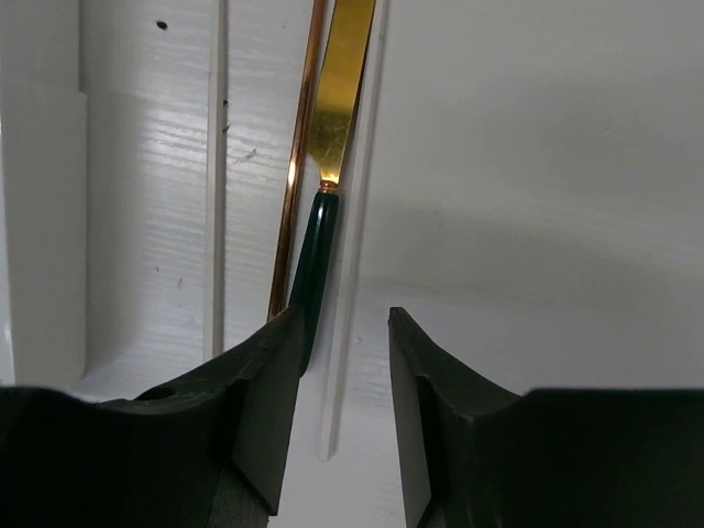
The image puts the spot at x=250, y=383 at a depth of 8.2 cm.
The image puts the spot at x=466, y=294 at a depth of 18.2 cm.
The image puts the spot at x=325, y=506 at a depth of 21.1 cm.
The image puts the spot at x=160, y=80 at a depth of 16.4 cm.
